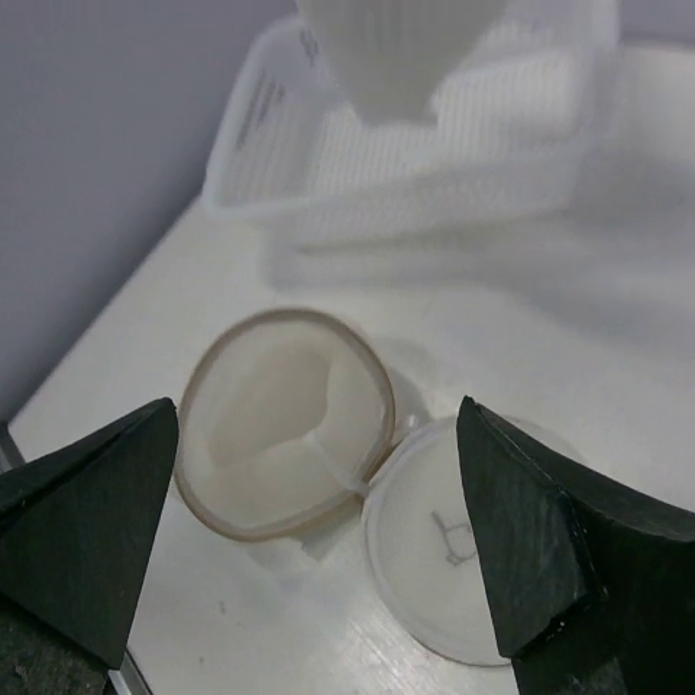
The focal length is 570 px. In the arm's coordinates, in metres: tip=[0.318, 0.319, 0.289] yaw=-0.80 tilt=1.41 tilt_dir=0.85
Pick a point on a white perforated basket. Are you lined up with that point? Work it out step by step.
White perforated basket: at (511, 161)
Where the gripper would land if lowered vertically: (526, 567)
Gap right in the picture ~ 0.048 m, ignoring height (the point only appears left of the landing spot because of the viewpoint)
Gap up in the picture ~ 0.242 m
Picture right, in the arm's axes = (cos(yaw), sin(yaw)) = (cos(-0.80), sin(-0.80)) = (0.697, -0.717)
Picture up, in the arm's axes = (-sin(yaw), cos(yaw)) = (0.717, 0.697)
Move = gap right * picture right + gap up * picture up = 0.048 * (0.697, -0.717) + 0.242 * (0.717, 0.697) = (0.207, 0.134) m
Target = tip + move = (0.318, 0.319) + (0.207, 0.134) = (0.525, 0.453) m
Distance to move = sqrt(0.207**2 + 0.134**2) = 0.247 m
Lined up (within 0.02 m)? 0.247 >= 0.02, so no
